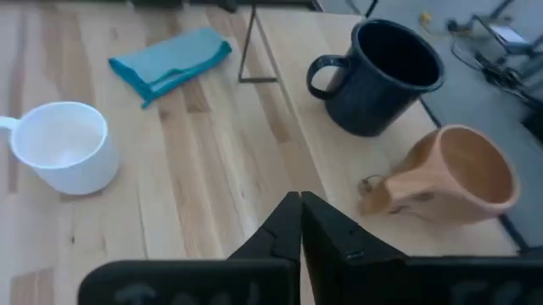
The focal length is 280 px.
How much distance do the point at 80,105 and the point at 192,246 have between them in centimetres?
21.4

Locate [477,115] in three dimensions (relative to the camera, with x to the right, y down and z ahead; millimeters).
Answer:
(1519, -285, 2022)

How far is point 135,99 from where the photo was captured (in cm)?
44.0

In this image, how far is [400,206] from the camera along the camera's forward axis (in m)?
0.255

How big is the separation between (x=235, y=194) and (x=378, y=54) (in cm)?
26.2

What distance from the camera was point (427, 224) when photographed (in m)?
0.284

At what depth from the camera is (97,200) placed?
35.1cm

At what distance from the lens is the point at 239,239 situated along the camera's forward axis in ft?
1.220

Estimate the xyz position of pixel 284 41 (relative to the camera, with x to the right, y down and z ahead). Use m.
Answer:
(0.017, -0.154, 0.374)

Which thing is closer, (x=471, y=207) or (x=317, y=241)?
(x=317, y=241)

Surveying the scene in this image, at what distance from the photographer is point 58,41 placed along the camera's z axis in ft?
1.505

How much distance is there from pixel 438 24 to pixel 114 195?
10.507ft

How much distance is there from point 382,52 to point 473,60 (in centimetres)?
281.4

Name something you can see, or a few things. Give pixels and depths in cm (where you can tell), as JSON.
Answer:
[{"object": "wooden cup", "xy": [454, 173]}, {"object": "dark mug", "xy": [382, 74], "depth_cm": 24.8}, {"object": "cloth", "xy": [170, 61], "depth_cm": 47.9}, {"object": "white mug", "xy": [67, 146], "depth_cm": 35.7}]

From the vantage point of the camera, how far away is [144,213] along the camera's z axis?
358mm

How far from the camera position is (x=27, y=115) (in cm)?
29.2

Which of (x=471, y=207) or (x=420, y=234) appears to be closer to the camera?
(x=471, y=207)

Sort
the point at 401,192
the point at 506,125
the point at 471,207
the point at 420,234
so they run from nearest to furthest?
the point at 401,192 → the point at 471,207 → the point at 420,234 → the point at 506,125
